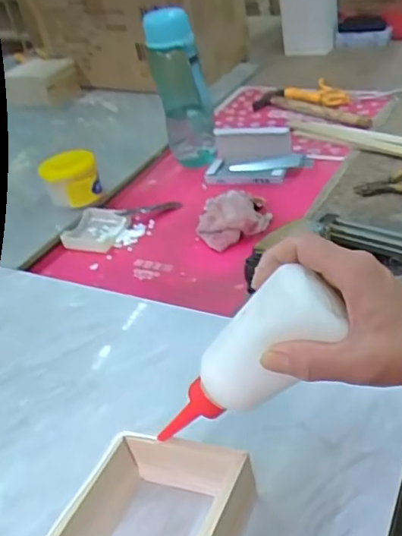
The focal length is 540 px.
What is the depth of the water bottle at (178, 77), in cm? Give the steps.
Edge pixels: (161, 8), (201, 166)
Actual size ~ 25.3 cm
Apparent size = sqrt((201 - 161)**2 + (166 - 8)**2) = 163 px
Distance = focal length * actual size / apparent size = 540 * 25.3 / 163 = 83.8 cm
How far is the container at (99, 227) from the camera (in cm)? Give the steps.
Edge pixels: (60, 238), (130, 219)
Actual size ~ 10.3 cm
Apparent size = sqrt((130 - 60)**2 + (238 - 219)**2) = 73 px
Distance = focal length * actual size / apparent size = 540 * 10.3 / 73 = 76.2 cm
